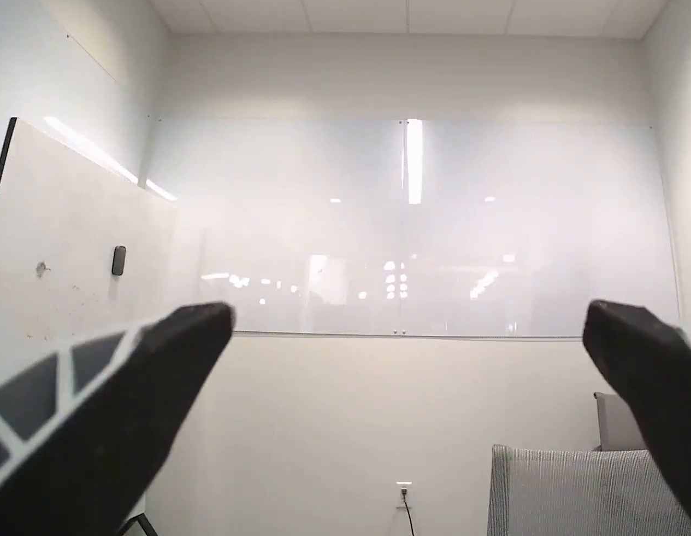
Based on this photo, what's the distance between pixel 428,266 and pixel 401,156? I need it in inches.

My estimate is 26.0in.

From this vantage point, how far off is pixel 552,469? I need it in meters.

Its depth is about 1.215m.

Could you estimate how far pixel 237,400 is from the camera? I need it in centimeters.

Pixel 237,400 sits about 290.8cm away.

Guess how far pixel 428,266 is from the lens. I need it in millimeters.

2896mm.

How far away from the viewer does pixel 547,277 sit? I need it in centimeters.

Roughly 280.5cm from the viewpoint.

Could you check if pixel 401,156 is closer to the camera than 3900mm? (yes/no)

Yes

